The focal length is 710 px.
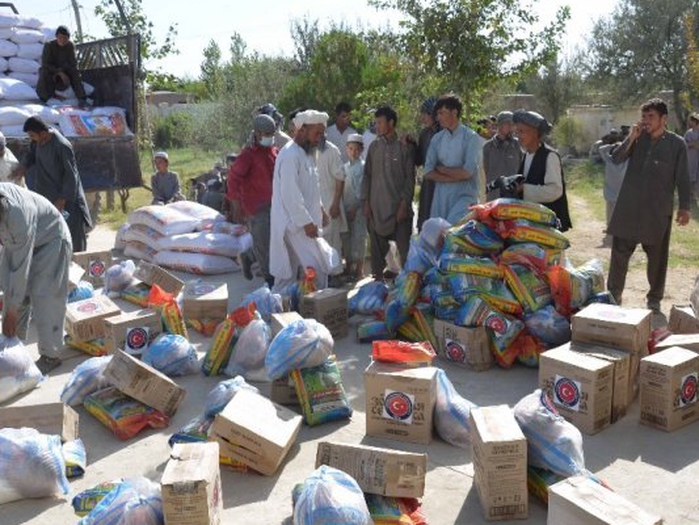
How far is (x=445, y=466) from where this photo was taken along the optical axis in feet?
11.5

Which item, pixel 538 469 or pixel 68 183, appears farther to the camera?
pixel 68 183

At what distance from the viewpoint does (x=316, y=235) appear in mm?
6006

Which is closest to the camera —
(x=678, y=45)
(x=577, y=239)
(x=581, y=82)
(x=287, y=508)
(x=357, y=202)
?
(x=287, y=508)

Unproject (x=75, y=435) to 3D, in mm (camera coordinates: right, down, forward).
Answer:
(-1472, 925, 3789)

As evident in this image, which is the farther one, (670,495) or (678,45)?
(678,45)

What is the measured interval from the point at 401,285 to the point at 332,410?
4.80 ft

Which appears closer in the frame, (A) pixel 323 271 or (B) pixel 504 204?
(B) pixel 504 204

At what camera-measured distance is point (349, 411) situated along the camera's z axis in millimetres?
4023

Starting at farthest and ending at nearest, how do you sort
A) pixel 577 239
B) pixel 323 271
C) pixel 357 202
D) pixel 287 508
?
pixel 577 239 → pixel 357 202 → pixel 323 271 → pixel 287 508

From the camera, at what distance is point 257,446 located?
10.9ft

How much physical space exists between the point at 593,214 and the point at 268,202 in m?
7.09

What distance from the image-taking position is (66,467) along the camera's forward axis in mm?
3411

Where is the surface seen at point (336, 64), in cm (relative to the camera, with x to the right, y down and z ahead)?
(-31, -465, 1655)

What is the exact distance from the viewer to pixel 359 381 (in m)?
4.69

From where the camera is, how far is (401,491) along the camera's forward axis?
298 centimetres

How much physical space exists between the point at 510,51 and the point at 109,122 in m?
5.09

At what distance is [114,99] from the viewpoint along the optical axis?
955 centimetres

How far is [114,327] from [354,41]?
13289 mm

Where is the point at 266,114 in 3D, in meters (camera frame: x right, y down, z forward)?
(-0.80, -1.43, 6.80)

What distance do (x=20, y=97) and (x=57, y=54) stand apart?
0.82 m

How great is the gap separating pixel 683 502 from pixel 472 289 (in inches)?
76.9

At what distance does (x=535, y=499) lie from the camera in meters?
3.14
